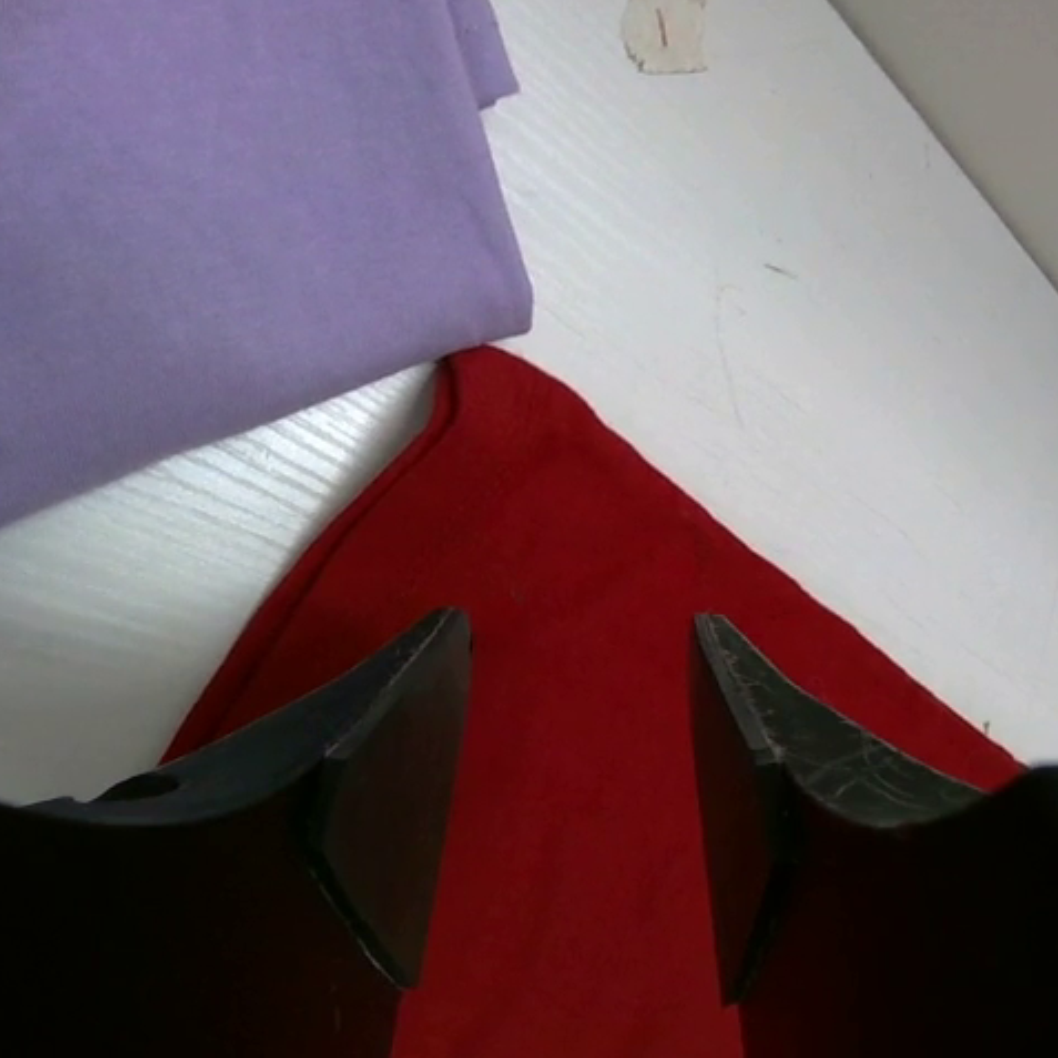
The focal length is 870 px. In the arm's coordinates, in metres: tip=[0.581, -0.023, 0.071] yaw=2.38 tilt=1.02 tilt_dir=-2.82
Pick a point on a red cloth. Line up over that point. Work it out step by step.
Red cloth: pixel (517, 515)
Spot straight below the gripper: (434, 603)
Offset right in the picture ≈ 0.022 m
Offset up in the picture ≈ 0.019 m
Picture right, in the arm's axes = (cos(yaw), sin(yaw)) = (cos(2.38), sin(2.38)) = (-0.724, 0.690)
Picture up, in the arm's axes = (-sin(yaw), cos(yaw)) = (-0.690, -0.724)
Move = offset right × picture right + offset up × picture up = 0.022 × (-0.724, 0.690) + 0.019 × (-0.690, -0.724) = (-0.029, 0.001) m
Target = tip + move = (0.581, -0.023) + (-0.029, 0.001) = (0.552, -0.022) m
Length of the move = √((-0.029)² + 0.001²) = 0.029 m
Lined up to begin with (within 0.02 m)? 0.029 ≥ 0.02, so no
